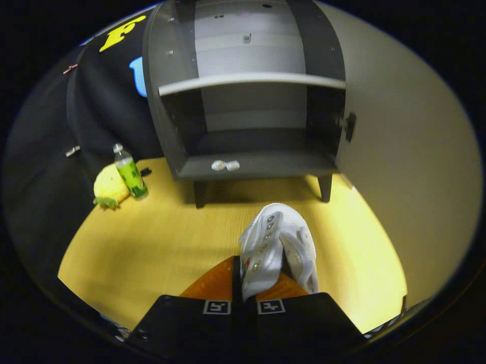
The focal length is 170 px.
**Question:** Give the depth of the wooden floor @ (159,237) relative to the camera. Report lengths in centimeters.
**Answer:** approx. 33.4cm

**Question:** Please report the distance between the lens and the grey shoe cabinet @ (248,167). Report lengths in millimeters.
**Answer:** approx. 330mm

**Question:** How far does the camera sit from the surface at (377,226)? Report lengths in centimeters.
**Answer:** approx. 29.9cm

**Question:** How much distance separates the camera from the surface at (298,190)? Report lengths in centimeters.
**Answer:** approx. 44.1cm

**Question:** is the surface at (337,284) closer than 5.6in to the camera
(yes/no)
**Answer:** no

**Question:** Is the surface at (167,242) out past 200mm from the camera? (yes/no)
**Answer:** yes

